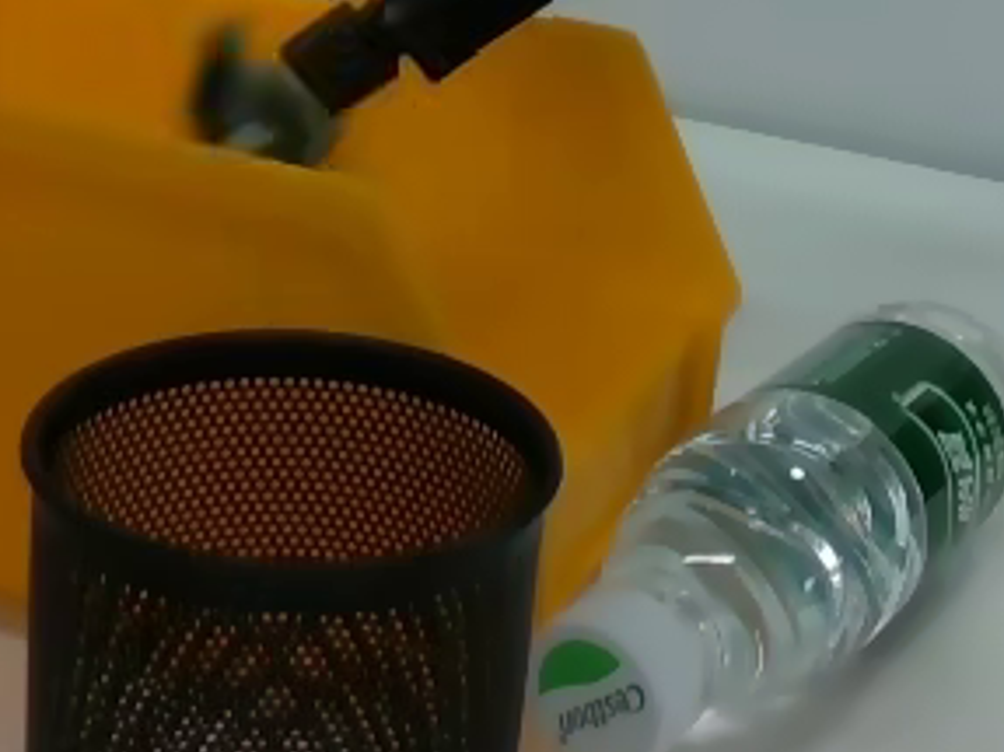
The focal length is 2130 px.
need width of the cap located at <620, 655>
3.2 cm

